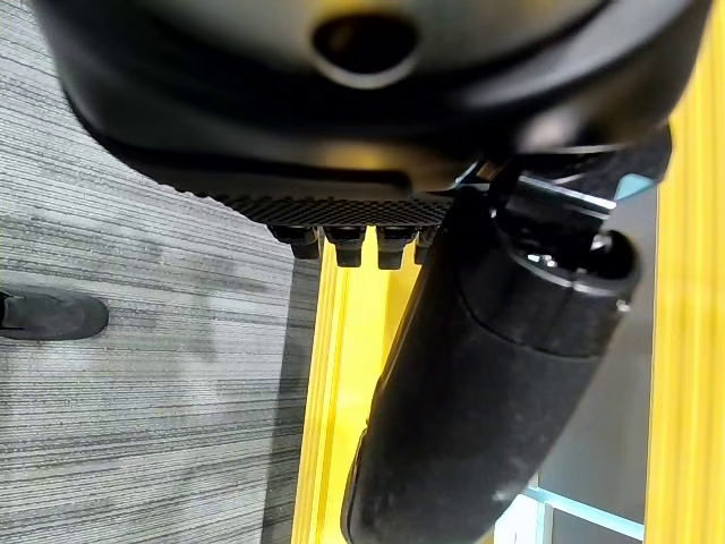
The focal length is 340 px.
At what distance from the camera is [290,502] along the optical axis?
631 mm

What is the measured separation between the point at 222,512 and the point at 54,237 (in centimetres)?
47.9

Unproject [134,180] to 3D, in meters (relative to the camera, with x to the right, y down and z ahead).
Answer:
(-0.354, -0.149, 0.496)

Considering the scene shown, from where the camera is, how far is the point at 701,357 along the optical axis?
0.20m

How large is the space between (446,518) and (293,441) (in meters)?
0.63

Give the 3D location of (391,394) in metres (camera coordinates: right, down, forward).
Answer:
(0.003, 0.024, 0.075)

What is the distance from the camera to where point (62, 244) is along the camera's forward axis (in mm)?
449

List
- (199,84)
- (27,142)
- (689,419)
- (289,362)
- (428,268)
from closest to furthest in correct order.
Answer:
(199,84)
(428,268)
(689,419)
(27,142)
(289,362)

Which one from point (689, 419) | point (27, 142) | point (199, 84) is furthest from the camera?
point (27, 142)

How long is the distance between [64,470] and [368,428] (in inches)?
23.04

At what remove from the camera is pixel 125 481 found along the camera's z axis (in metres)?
0.48

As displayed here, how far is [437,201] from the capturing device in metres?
0.07

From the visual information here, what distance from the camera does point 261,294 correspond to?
0.60 meters

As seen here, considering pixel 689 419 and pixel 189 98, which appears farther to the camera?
pixel 689 419

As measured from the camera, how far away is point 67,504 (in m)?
0.45

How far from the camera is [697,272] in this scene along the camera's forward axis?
213 mm

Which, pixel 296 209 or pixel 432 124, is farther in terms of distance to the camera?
pixel 296 209

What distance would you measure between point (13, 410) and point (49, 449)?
6.6 cm

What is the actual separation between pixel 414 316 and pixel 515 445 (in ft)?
0.10

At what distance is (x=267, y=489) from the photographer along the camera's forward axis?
60.4 centimetres

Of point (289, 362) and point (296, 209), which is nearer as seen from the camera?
point (296, 209)

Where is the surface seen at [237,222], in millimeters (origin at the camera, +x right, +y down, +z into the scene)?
(-238, -103, 576)

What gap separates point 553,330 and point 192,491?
655 mm
